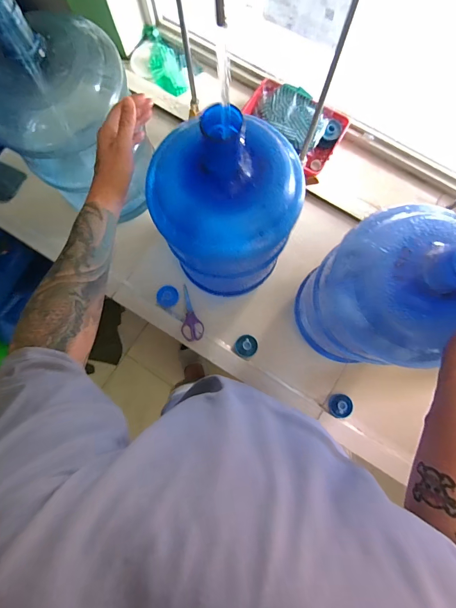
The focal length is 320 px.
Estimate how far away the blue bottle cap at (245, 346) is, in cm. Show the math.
Edge pixels: (232, 347), (257, 347)
Actual span ~ 6.3 cm
Span in the image = 257 - 232 = 25 px
Distance = focal length * actual span / span in the image = 320 * 6.3 / 25 = 80.6 cm
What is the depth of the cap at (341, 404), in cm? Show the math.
Edge pixels: (327, 406), (353, 406)
Actual span ~ 6.3 cm
Span in the image = 353 - 327 = 26 px
Distance = focal length * actual span / span in the image = 320 * 6.3 / 26 = 77.5 cm
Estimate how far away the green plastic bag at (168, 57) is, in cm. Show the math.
Edge pixels: (154, 26), (174, 96)
Actual span ~ 20.7 cm
Span in the image = sqrt((174 - 154)**2 + (96 - 26)**2) = 73 px
Distance = focal length * actual span / span in the image = 320 * 20.7 / 73 = 90.7 cm
